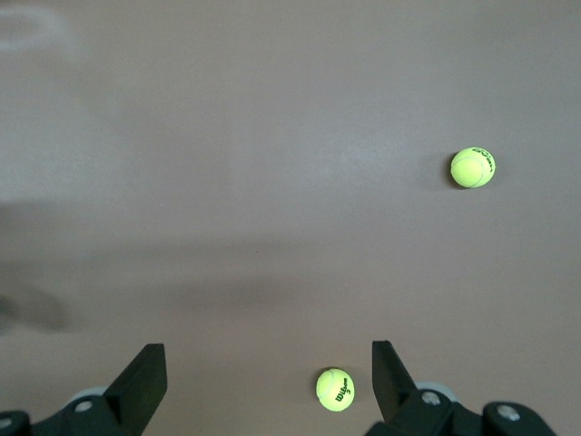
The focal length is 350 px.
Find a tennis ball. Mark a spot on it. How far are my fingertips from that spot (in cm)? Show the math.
Where the fingertips would meet: at (269, 347), depth: about 16.4 cm
Tennis ball: at (473, 163), depth: about 56.6 cm
Forward = object depth - fingertip depth = 56.6 - 16.4 = 40.2 cm
Right of the fingertips: about 30.4 cm
Down from the fingertips: about -15.0 cm
Straight-line distance = sqrt(forward^2 + right^2 + down^2) = sqrt(40.2^2 + 30.4^2 + (-15.0)^2) = 52.6 cm
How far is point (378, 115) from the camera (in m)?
0.613
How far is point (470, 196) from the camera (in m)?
0.621
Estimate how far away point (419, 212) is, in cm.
62.7
